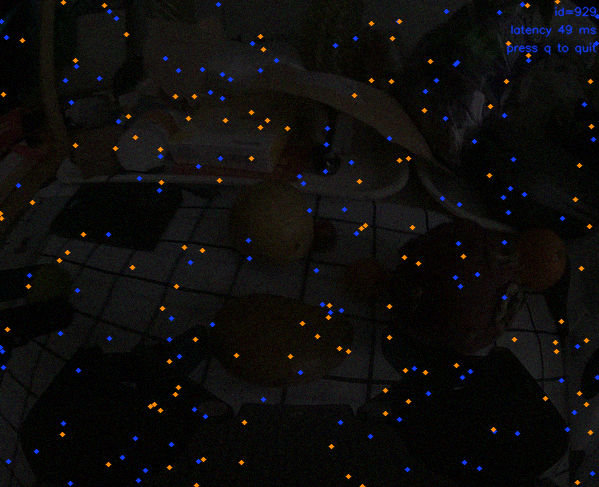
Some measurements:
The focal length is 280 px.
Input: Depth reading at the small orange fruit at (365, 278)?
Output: The camera is 0.16 metres from the small orange fruit at (365, 278).
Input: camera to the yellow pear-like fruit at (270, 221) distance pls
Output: 0.15 metres, roughly.
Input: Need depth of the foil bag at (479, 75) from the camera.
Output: Approximately 0.17 metres.
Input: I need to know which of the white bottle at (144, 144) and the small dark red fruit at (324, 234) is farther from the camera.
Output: The white bottle is further away.
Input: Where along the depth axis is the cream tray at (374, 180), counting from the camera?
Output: Its depth is about 0.24 metres.
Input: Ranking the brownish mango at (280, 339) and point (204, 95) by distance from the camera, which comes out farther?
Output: Point (204, 95) is the farther one.
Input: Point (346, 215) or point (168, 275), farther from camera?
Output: Probably point (346, 215).
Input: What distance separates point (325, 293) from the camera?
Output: 0.18 metres, roughly.
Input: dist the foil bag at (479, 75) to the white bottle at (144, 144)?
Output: They're about 0.32 metres apart.
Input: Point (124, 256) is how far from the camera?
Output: It's 0.19 metres away.
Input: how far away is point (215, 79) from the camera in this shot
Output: Roughly 0.26 metres.
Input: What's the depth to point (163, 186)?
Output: 0.23 metres from the camera.
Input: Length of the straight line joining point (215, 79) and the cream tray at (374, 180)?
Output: About 0.21 metres apart.
